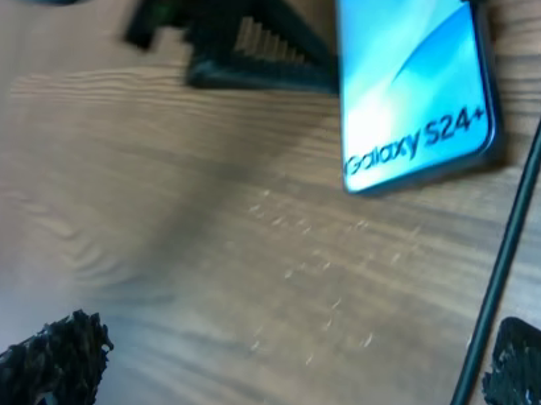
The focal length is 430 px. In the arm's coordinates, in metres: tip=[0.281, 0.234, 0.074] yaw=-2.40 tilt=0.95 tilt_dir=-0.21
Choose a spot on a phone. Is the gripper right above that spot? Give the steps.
Phone: pixel (421, 116)
Where the gripper would land: (449, 327)
Error right in the picture: about 0.005 m (measured in the arm's xy plane; from this camera angle, the point appears left of the landing spot)
Error up in the picture: about 0.077 m
Picture right, in the arm's axes = (cos(yaw), sin(yaw)) = (cos(-2.40), sin(-2.40)) = (-0.737, -0.675)
Picture up, in the arm's axes = (-sin(yaw), cos(yaw)) = (0.675, -0.737)
Move = error right * picture right + error up * picture up = 0.005 * (-0.737, -0.675) + 0.077 * (0.675, -0.737) = (0.048, -0.060) m
Goal = tip + move = (0.281, 0.234) + (0.048, -0.060) = (0.329, 0.174) m
Distance to move = sqrt(0.048^2 + (-0.060)^2) = 0.077 m
Lined up (within 0.02 m)? 0.077 >= 0.02, so no
